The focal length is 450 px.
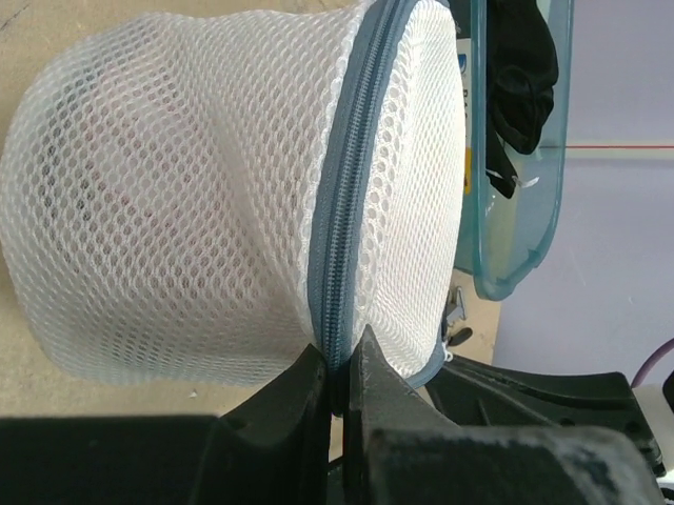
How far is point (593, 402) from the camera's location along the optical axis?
238 millimetres

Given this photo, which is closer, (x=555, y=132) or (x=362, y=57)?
(x=362, y=57)

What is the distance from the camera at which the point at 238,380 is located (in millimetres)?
155

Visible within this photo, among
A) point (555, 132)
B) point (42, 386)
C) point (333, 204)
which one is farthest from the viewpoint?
point (555, 132)

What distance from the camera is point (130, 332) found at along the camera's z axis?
0.142 metres

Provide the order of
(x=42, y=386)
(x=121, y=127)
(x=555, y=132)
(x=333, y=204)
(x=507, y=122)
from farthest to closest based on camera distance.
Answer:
(x=555, y=132) > (x=507, y=122) > (x=42, y=386) > (x=121, y=127) > (x=333, y=204)

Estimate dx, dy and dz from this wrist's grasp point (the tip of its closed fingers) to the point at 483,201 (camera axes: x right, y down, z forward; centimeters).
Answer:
(12.1, -7.0, 22.6)

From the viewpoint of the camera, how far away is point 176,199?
0.129 metres

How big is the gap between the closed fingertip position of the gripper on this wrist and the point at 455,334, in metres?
0.443

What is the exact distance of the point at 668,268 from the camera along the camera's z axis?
0.574m

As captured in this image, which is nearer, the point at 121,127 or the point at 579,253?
the point at 121,127

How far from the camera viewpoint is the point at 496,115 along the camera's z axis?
0.467 m

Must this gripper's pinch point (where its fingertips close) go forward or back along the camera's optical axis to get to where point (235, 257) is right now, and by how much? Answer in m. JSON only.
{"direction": "back", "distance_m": 0.025}

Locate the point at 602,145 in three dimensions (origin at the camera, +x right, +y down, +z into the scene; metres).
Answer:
(0.322, -0.130, 0.523)

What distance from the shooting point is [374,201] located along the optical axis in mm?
116

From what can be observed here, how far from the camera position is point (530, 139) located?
19.59 inches

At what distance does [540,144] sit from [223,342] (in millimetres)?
515

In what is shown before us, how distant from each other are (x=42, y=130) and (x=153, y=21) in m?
0.047

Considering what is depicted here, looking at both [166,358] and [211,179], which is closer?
[211,179]

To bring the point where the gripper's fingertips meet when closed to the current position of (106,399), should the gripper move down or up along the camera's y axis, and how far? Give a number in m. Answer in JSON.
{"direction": "down", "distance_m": 0.052}

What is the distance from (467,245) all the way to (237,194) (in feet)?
1.016

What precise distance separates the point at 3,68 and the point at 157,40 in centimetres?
9.9

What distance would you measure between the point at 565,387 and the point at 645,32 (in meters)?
0.605

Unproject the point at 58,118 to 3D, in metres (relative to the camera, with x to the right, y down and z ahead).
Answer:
(-0.079, -0.038, 0.135)

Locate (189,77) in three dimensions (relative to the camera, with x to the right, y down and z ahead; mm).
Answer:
(-42, -51, 134)

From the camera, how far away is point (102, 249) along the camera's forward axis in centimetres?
13.4
